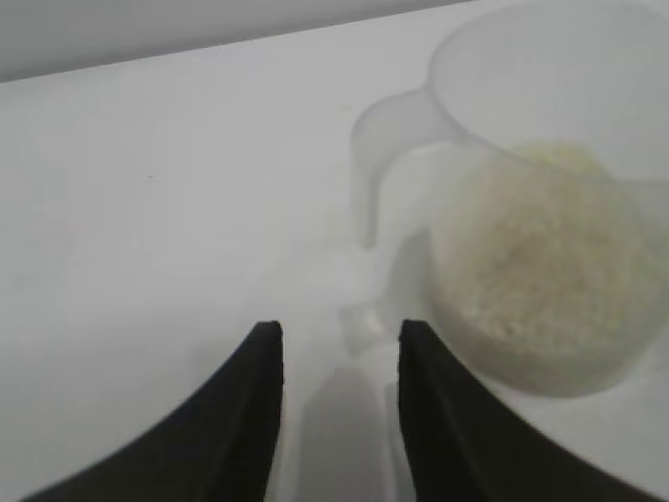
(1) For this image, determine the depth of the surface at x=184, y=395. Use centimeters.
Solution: About 15.0 centimeters.
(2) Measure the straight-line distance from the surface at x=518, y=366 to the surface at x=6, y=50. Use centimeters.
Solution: Best guess: 30.2 centimeters.
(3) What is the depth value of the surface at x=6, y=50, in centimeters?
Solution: Roughly 29.2 centimeters.
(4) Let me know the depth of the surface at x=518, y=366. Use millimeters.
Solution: Approximately 145 millimeters.
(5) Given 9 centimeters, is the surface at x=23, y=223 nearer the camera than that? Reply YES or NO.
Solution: NO
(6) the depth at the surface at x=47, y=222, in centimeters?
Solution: 20.6 centimeters or so.
